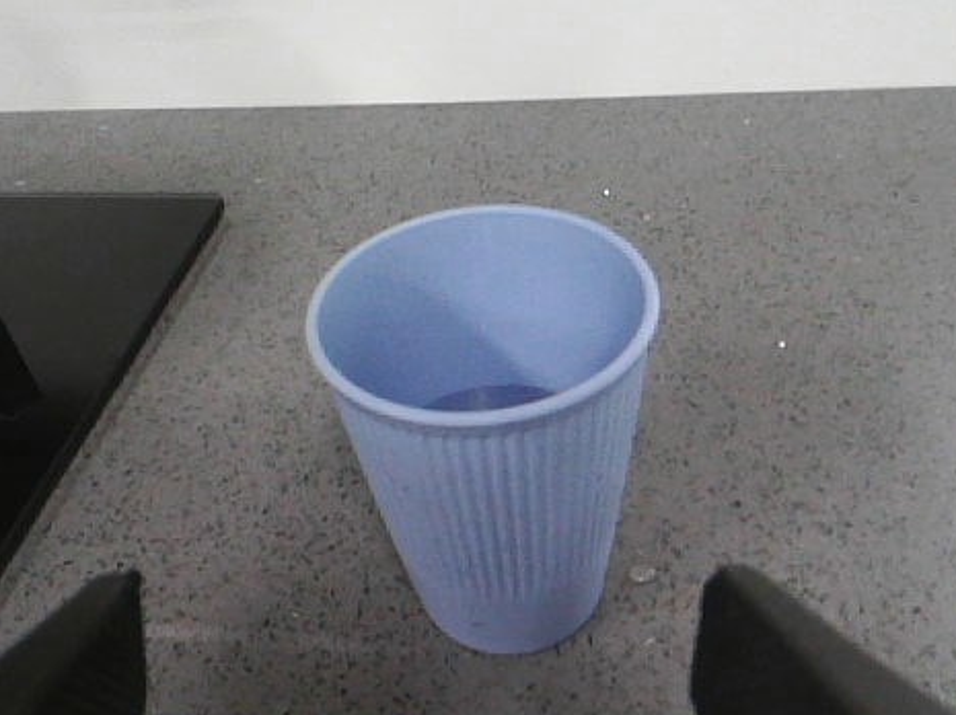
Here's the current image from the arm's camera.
longest dimension the pale blue ribbed cup at pixel <478, 337>
Report lengths in inches. 4.5 in.
Tell me the distance between the camera and the pale blue ribbed cup at pixel <478, 337>. Report lengths in inches. 11.2 in.
